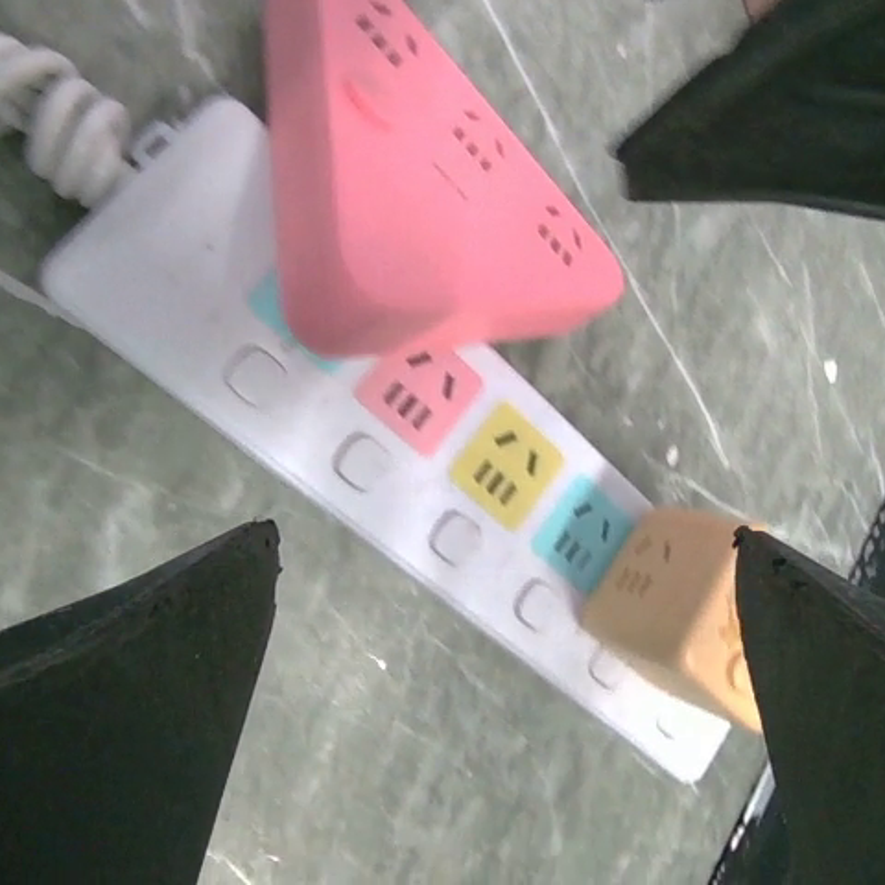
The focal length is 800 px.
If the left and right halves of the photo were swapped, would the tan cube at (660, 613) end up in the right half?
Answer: no
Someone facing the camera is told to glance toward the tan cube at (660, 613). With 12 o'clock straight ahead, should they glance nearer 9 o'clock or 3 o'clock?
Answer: 9 o'clock
